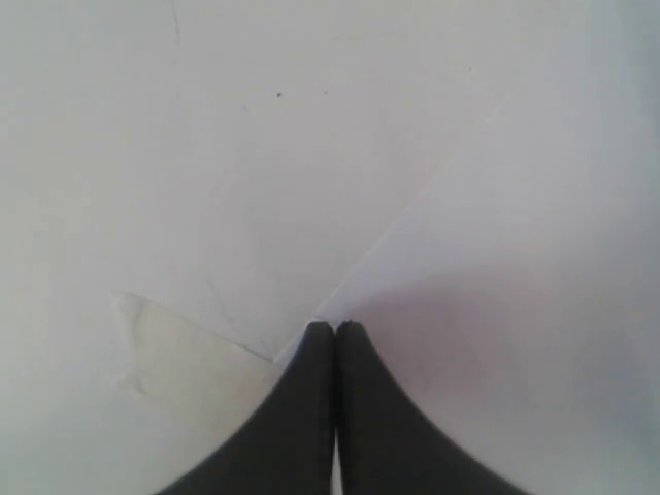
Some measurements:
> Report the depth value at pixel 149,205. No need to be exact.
12 cm.
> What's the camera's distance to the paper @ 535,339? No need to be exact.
14 cm.
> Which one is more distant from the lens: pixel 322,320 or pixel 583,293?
Pixel 583,293.
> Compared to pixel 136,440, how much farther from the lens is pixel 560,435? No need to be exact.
3 cm.
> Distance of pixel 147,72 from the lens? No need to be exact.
13 cm.
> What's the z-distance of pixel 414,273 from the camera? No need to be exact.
14 cm.
